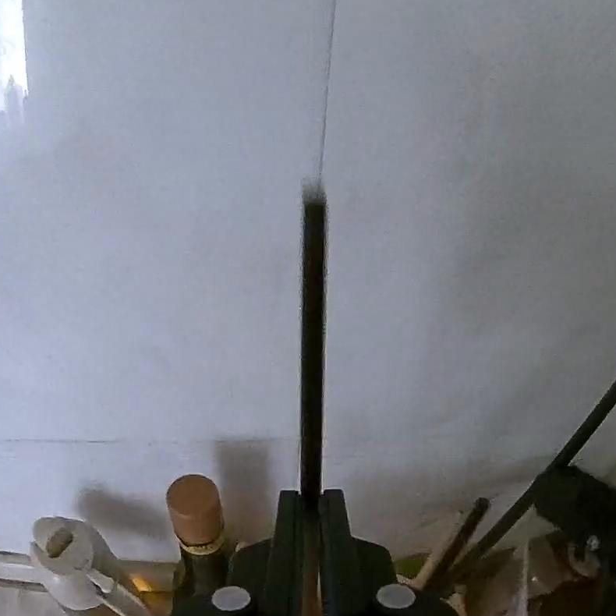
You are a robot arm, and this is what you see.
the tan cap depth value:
26.1 centimeters.
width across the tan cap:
3.0 centimeters.
